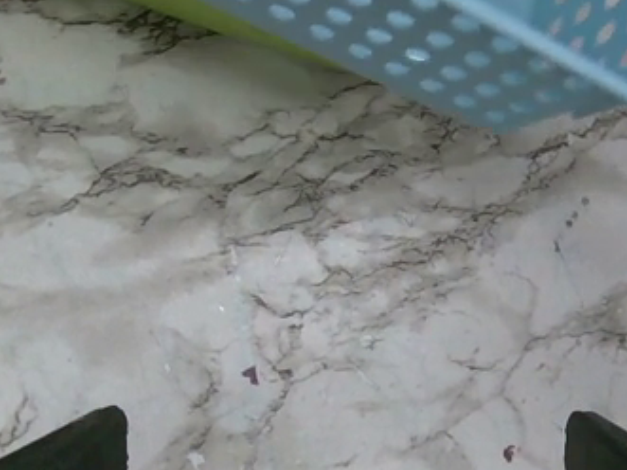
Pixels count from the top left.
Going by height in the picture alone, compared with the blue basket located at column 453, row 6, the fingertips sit lower.
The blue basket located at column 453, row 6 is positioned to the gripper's right.
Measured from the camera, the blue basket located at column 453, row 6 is 8 inches away.
